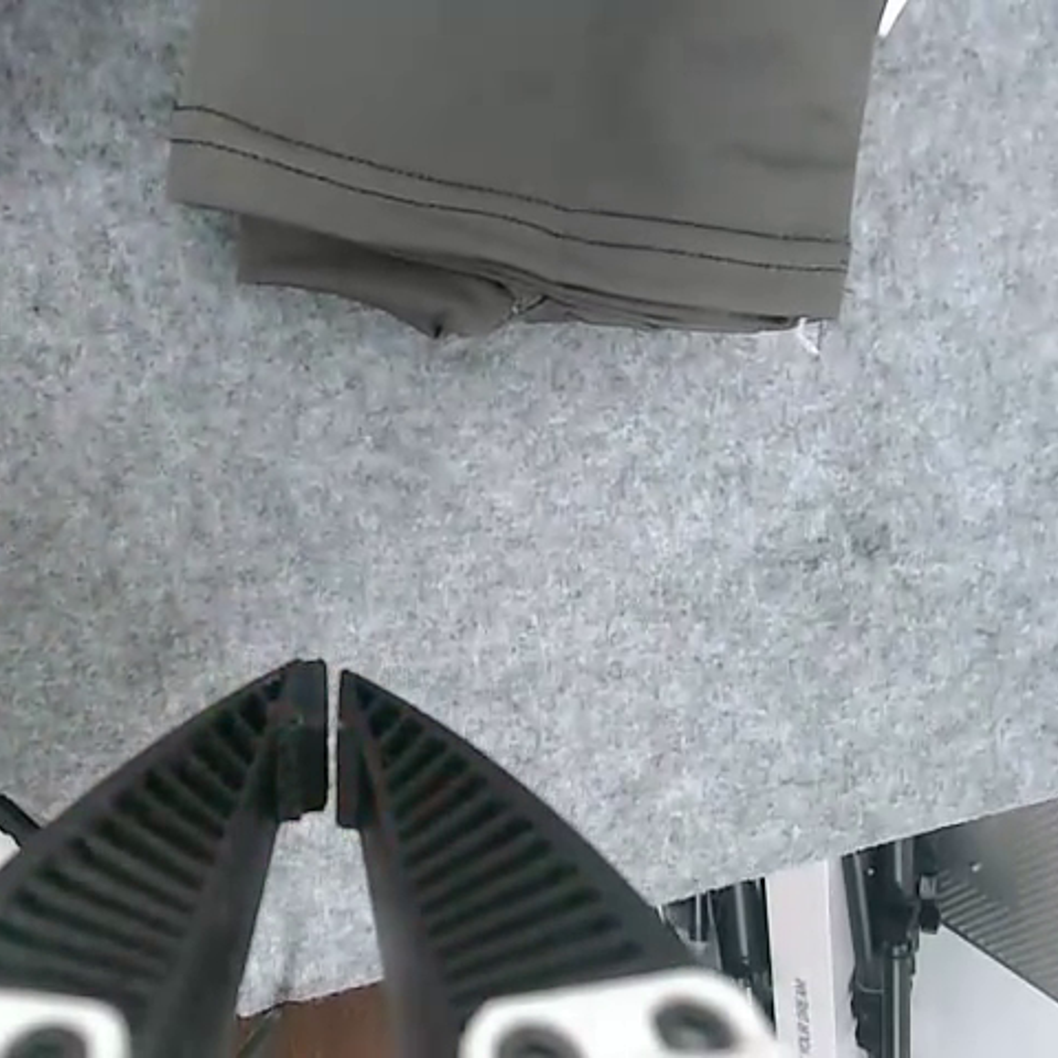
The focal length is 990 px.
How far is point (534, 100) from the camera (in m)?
0.224
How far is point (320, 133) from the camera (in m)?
0.213
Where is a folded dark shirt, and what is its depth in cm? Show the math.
Location: (530, 131)
Edges: (168, 169), (856, 169)
Size in the image = 856 - 168 = 688 px
Real size ≈ 15.4 cm
Depth = focal length × real size / size in the image = 990 × 15.4 / 688 = 22.2 cm
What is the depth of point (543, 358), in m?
0.261
